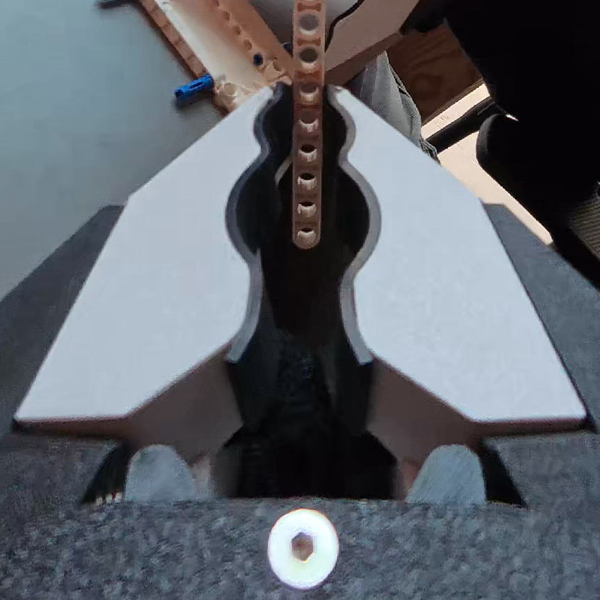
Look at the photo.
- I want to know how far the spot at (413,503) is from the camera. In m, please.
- About 0.060 metres
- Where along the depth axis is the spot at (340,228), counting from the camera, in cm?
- About 11.2 centimetres
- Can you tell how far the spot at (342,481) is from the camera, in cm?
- About 19.7 centimetres
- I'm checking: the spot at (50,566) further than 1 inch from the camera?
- Yep
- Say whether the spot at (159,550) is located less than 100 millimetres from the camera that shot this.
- Yep
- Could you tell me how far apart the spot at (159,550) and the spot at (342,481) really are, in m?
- About 0.145 metres
